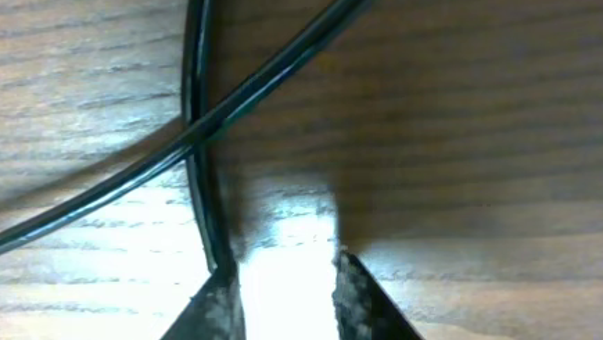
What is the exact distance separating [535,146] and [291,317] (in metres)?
0.067

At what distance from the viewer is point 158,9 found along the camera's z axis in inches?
3.26

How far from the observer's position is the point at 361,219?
0.331 ft

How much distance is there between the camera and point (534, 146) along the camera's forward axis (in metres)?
0.093

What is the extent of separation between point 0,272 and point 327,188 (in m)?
0.084

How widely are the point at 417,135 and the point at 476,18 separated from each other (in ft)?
0.080

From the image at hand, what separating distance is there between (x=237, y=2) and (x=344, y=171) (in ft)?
0.133

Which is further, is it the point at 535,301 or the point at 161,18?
the point at 535,301

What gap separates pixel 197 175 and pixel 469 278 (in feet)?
0.216

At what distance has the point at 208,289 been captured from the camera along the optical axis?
0.277 feet

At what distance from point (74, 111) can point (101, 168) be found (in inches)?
0.54

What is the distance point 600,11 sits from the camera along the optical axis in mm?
82

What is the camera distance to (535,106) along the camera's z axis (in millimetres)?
89

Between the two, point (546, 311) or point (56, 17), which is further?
point (546, 311)

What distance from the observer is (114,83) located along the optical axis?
0.089 meters

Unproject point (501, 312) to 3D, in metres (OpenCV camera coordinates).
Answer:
(0.047, 0.033, 0.110)

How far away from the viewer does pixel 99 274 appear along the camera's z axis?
10.9 cm

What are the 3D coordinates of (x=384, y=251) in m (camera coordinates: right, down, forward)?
(0.019, 0.018, 0.104)

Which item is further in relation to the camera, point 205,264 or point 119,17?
point 205,264

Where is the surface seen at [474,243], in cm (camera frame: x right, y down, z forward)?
(3.8, 1.6, 10.2)

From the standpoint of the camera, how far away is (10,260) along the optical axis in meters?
0.108
